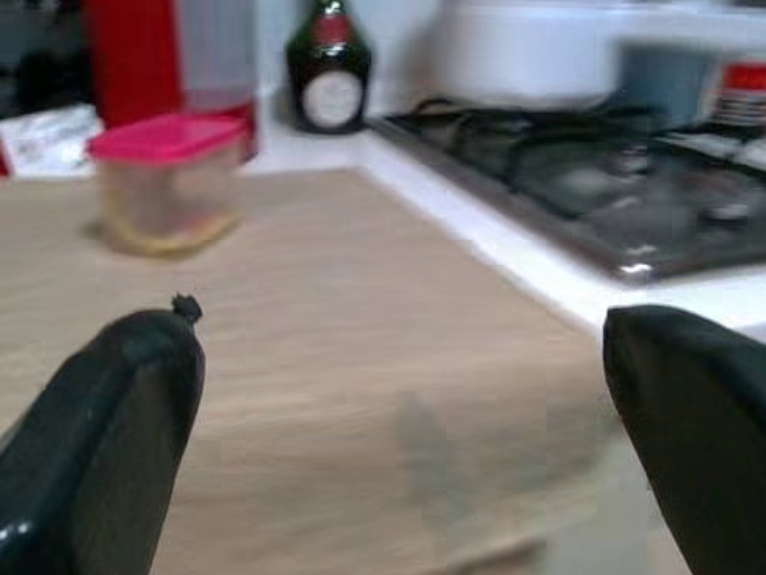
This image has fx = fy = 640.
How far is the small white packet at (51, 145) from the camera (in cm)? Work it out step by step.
True span ≈ 5.4 cm
Edges: (44, 111), (58, 177)
Span in pixels = √((58 − 44)² + (177 − 111)²) = 67 px
Distance from the camera = focal length × true span / span in pixels = 640 × 5.4 / 67 = 51.6 cm
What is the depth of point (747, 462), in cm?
6.7
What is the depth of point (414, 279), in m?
0.359
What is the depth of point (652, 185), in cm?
48.2
